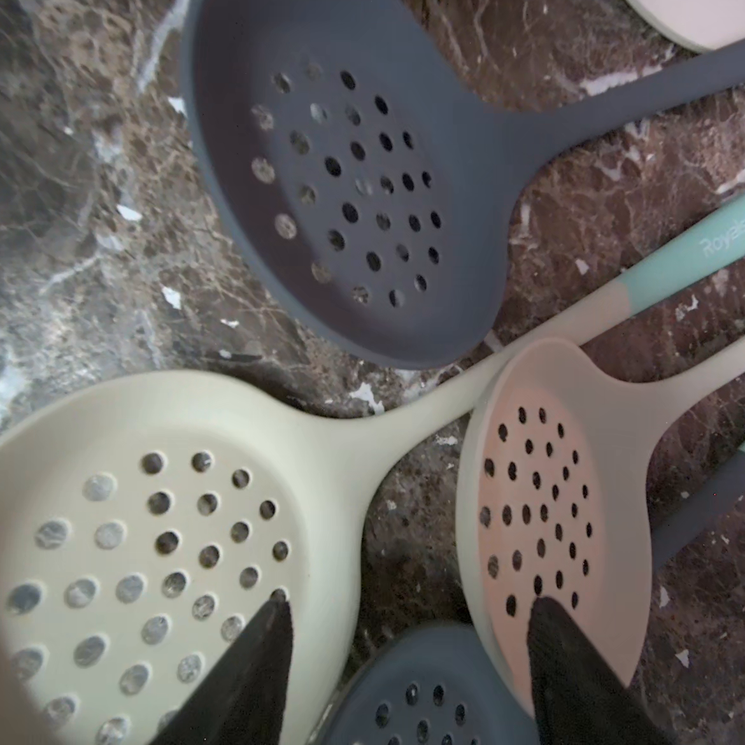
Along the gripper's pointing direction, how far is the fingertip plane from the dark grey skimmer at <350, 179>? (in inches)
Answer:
~2.7 in
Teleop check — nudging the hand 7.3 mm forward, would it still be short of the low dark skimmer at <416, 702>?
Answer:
Yes
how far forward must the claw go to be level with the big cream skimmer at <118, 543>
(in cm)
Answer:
~1.6 cm
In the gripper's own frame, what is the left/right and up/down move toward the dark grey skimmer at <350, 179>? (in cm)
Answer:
Left by 1.7 cm and up by 8.0 cm
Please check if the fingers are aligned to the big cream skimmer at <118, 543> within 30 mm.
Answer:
No
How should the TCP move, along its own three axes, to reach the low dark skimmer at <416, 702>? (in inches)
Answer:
Right by 0.1 in, down by 2.6 in and forward by 0.7 in
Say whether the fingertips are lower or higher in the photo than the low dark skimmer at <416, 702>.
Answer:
Higher
